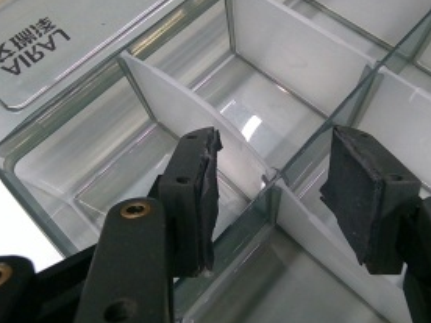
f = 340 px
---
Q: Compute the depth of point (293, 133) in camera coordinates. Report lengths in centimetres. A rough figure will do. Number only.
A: 14
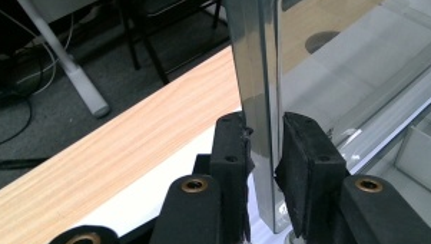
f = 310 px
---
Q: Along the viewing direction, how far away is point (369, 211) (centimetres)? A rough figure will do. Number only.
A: 6
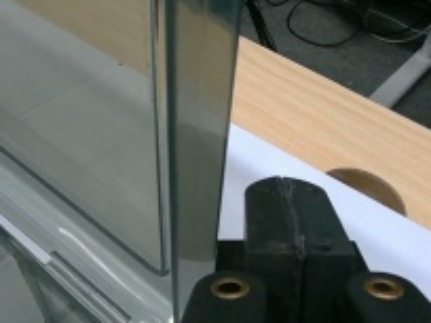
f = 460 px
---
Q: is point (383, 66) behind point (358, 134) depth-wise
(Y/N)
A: Y
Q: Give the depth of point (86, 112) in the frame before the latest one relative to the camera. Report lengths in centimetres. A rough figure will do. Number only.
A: 138
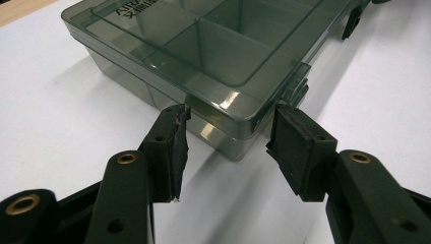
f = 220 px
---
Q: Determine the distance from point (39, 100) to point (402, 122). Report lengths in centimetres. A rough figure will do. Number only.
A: 25
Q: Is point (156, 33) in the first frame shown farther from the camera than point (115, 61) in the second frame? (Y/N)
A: N
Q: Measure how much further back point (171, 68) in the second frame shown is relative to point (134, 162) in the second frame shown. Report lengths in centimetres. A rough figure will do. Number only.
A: 121
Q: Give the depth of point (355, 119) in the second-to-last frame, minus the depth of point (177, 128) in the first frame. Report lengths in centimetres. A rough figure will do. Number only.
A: 15
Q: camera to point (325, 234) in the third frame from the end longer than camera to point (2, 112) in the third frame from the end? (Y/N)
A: N
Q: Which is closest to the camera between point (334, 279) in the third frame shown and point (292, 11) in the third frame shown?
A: point (334, 279) in the third frame shown
